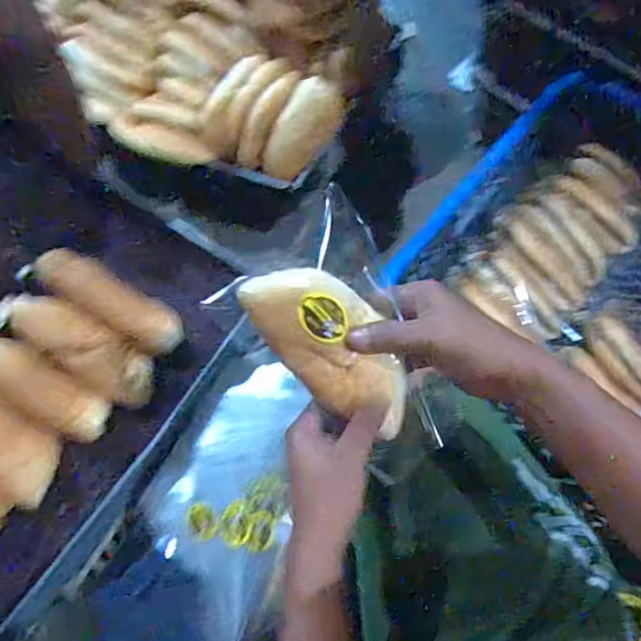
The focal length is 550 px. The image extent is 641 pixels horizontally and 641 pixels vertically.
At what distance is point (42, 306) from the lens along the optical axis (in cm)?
60.7

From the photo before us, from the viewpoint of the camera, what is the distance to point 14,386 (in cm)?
58.8

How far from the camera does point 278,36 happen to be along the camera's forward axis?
0.958 m

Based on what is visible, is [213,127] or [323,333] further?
[213,127]

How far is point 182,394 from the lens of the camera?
63.7 centimetres

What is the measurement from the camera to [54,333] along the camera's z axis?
0.605 m

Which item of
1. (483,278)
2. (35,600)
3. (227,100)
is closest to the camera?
(35,600)

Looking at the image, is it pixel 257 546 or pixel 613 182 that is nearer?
pixel 257 546

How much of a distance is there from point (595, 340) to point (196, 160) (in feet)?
2.085

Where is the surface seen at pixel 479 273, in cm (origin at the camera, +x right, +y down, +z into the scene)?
(20.8, -5.6, 71.1)

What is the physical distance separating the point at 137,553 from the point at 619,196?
0.761 m

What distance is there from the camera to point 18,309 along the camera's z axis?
601 millimetres

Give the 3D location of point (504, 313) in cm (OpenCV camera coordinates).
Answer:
(24.1, -0.6, 70.5)

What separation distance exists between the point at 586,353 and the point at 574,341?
0.91 inches

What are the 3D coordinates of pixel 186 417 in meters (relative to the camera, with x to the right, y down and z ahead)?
(-0.150, 0.115, 0.636)

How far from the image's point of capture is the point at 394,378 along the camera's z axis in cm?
40.2

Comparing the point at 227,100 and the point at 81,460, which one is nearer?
the point at 81,460

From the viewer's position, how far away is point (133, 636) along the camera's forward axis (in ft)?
1.898

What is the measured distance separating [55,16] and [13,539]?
2.668 feet

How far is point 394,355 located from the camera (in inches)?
15.77

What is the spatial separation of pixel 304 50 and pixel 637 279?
0.634m

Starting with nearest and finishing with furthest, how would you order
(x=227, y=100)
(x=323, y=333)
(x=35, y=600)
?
(x=323, y=333)
(x=35, y=600)
(x=227, y=100)

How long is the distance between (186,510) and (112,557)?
9.0 cm
